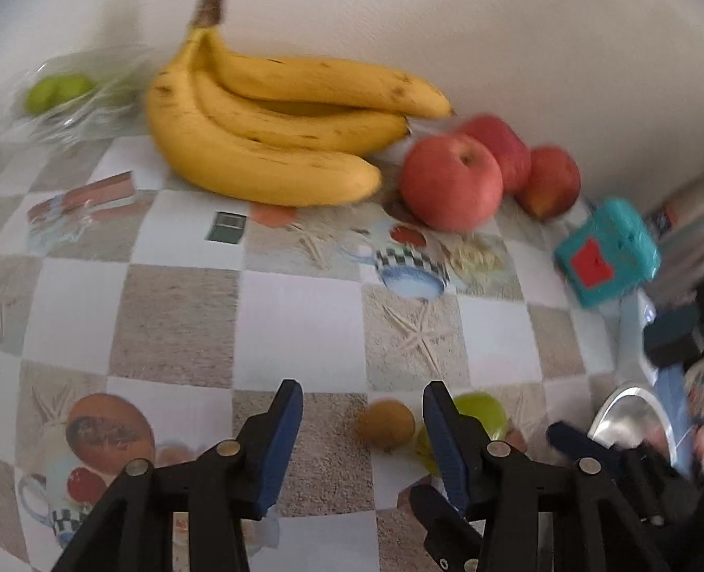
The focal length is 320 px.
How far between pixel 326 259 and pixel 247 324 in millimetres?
59

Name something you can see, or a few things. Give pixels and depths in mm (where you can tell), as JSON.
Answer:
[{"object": "small brown round fruit", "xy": [387, 425], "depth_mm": 127}, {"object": "green mango-like fruit", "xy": [482, 412]}]

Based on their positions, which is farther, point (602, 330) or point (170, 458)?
point (602, 330)

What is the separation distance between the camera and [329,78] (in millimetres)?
180

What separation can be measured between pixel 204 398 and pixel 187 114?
0.525ft

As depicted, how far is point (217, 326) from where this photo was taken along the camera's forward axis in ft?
0.477

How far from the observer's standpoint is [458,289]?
20.2 cm

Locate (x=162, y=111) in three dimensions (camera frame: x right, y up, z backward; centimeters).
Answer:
(-11.5, 10.8, -14.8)

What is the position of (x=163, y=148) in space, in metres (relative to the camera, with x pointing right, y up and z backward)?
(-0.115, 0.085, -0.158)

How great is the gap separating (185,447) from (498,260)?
239 millimetres

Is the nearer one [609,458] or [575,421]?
[609,458]

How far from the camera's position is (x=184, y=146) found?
0.155m

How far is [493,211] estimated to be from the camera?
0.656 ft

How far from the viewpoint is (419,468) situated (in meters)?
0.142

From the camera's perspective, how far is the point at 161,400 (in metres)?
0.122

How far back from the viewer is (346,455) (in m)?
0.135

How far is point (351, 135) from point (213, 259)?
119 mm

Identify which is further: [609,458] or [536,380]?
[536,380]
